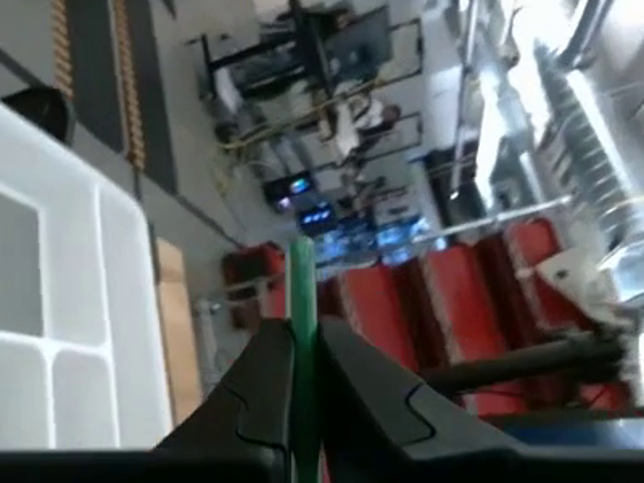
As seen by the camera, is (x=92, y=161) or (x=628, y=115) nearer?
(x=92, y=161)

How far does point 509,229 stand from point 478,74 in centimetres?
336.3

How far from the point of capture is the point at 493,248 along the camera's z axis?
224.7 centimetres

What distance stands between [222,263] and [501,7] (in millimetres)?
3537

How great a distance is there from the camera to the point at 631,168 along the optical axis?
4231mm

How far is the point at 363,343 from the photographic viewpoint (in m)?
0.094

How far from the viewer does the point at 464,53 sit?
5070mm

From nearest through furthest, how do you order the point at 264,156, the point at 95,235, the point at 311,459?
1. the point at 311,459
2. the point at 95,235
3. the point at 264,156

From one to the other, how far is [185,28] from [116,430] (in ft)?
13.653

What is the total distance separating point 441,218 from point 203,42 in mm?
2799

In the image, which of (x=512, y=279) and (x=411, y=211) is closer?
(x=512, y=279)

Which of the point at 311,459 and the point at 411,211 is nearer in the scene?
the point at 311,459

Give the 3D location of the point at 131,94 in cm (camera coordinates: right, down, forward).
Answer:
(-100.0, -77.2, 264.0)

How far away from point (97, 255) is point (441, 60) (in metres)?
5.235

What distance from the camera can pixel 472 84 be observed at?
518.3 cm

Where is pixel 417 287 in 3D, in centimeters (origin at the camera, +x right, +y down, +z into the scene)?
(38.7, 19.2, 223.3)

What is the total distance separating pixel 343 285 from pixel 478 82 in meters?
3.625

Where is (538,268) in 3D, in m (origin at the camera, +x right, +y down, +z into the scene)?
(0.813, 0.104, 2.110)

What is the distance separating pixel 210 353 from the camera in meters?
2.470

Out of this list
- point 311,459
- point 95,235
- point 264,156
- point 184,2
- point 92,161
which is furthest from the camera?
point 264,156

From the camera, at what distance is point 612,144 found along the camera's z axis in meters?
4.300

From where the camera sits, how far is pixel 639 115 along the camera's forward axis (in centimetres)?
430.8

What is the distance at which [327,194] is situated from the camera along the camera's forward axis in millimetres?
5533
